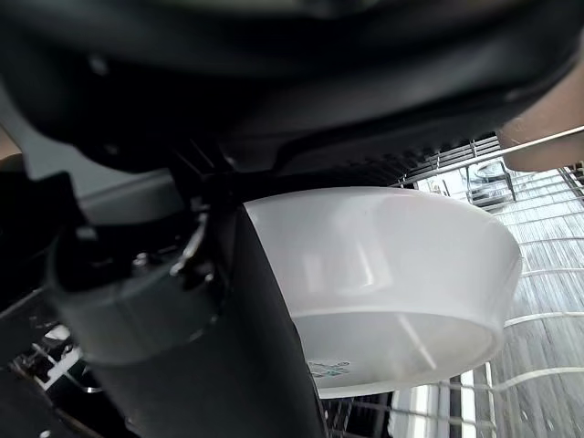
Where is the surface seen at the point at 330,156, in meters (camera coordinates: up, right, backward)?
(0.017, 0.009, -0.063)

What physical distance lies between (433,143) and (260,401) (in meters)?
0.07

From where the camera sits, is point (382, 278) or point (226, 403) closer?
point (226, 403)

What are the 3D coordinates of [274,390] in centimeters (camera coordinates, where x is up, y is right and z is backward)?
(-4.0, -0.4, -6.9)

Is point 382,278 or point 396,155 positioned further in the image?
point 382,278

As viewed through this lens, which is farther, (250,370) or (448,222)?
(448,222)

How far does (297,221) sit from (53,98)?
7.3cm

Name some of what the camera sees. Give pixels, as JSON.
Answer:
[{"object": "white bowl", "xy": [392, 283]}]

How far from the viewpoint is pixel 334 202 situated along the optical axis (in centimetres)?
10.0

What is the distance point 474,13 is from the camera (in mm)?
39

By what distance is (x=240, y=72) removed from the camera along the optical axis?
0.04 metres

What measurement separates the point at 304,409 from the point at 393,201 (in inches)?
2.93

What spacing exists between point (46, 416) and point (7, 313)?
0.151 feet

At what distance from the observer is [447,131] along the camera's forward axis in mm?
59

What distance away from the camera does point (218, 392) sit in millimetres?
59

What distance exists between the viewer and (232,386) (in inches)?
2.37

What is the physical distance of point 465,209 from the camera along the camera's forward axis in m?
0.11

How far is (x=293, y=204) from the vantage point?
0.10 m
